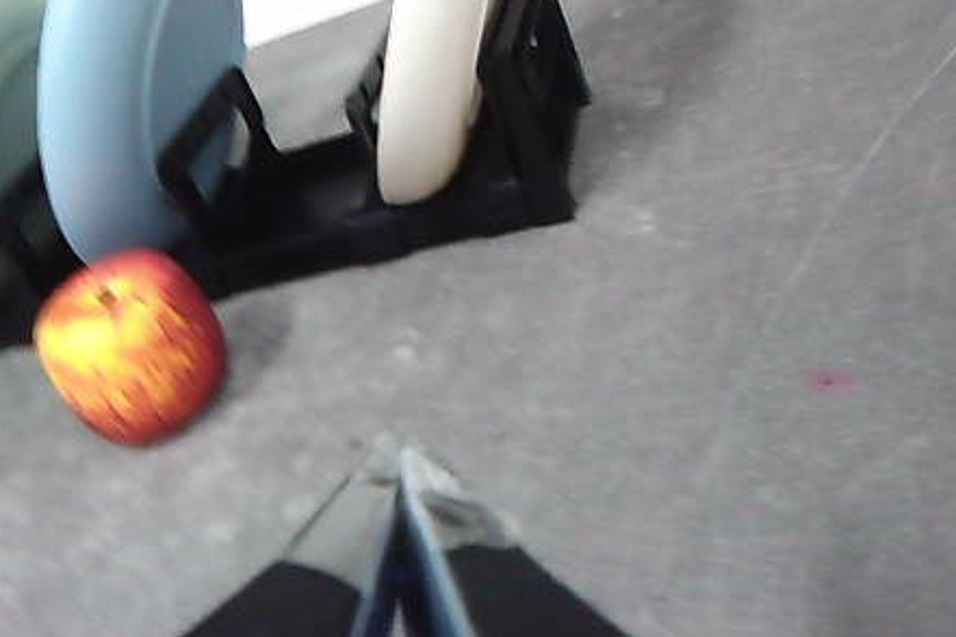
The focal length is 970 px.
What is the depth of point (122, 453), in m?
0.41
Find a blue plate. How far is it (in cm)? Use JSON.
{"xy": [146, 9], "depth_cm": 39.9}
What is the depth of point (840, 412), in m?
0.27
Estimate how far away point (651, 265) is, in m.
0.36
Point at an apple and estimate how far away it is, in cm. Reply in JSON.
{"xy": [131, 339], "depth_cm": 37.4}
